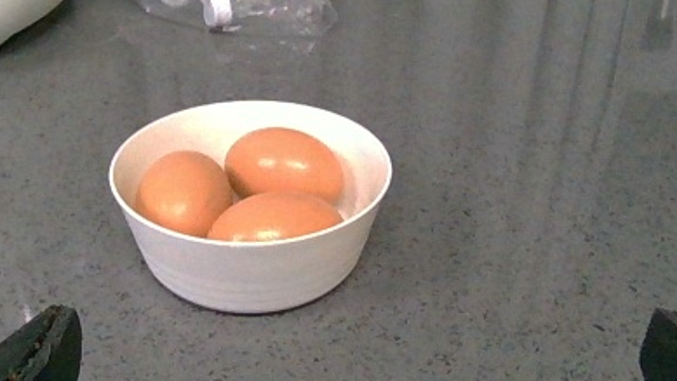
Operator: The white bowl at (225, 277), left of the hand or right of it?
Robot: Left.
Operator: How far laterally do the gripper fingers have to travel to be aligned with the egg at (270, 157) in m? Round it.
Robot: Left: 0.02 meters.
Operator: Let me know the depth of the white bowl at (225, 277). Use m. Round it.
Robot: 0.26 meters.
Operator: How far must you still advance to be level with the egg at (270, 157) in m? Round it.
Robot: 0.20 meters.
